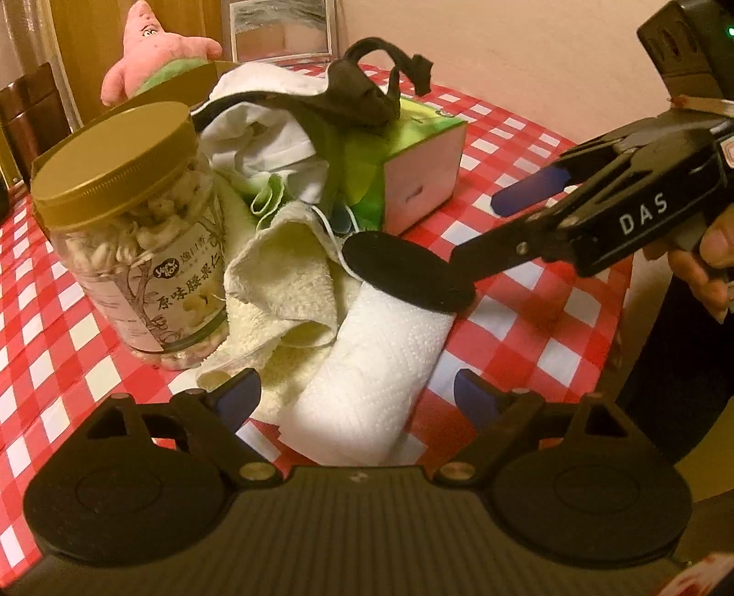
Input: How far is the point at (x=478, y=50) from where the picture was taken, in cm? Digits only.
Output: 40.4
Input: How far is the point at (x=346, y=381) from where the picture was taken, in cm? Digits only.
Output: 16.0
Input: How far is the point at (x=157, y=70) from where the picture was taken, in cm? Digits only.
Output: 38.0
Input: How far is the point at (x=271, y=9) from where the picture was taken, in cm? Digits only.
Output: 45.7
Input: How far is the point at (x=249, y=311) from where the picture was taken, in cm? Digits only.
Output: 16.5
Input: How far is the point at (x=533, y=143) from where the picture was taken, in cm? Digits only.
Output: 37.2
